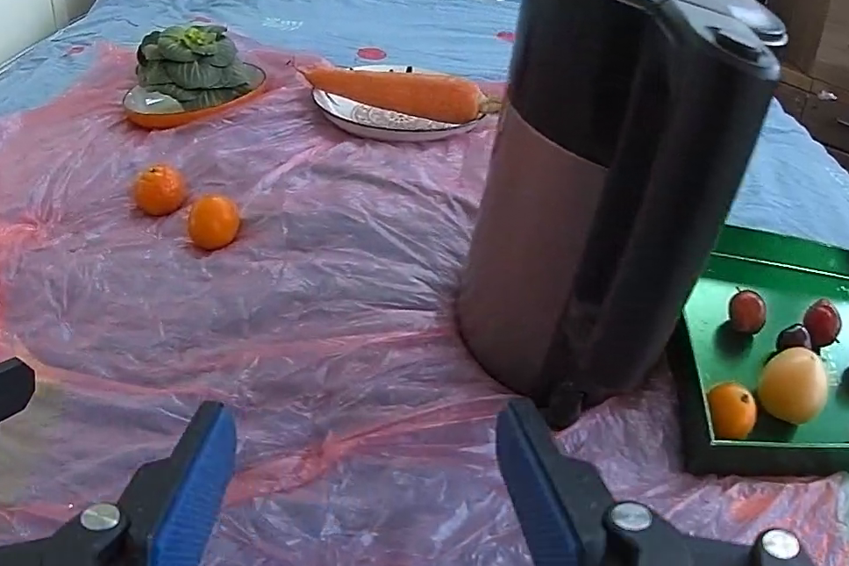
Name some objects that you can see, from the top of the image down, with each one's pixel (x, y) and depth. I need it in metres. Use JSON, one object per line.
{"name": "green leafy vegetable", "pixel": [199, 66], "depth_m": 0.544}
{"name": "orange carrot", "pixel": [445, 98], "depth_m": 0.513}
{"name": "white plate", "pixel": [362, 120], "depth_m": 0.519}
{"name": "orange fruit", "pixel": [159, 189], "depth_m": 0.422}
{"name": "orange fruit", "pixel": [213, 220], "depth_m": 0.385}
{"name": "orange fruit", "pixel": [793, 385], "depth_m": 0.251}
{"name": "orange fruit", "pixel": [732, 409], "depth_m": 0.244}

